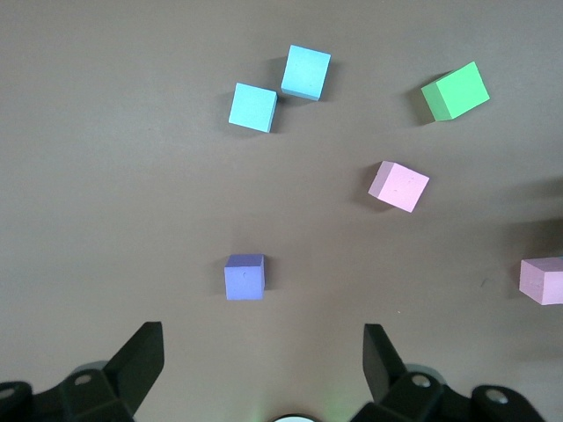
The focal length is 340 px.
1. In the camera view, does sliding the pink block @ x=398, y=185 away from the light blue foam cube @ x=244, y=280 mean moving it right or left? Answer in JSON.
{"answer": "right"}
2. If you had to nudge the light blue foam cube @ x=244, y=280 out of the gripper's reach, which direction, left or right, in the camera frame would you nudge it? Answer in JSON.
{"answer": "left"}
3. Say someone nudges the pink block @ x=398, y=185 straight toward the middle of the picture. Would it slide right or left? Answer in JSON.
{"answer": "left"}
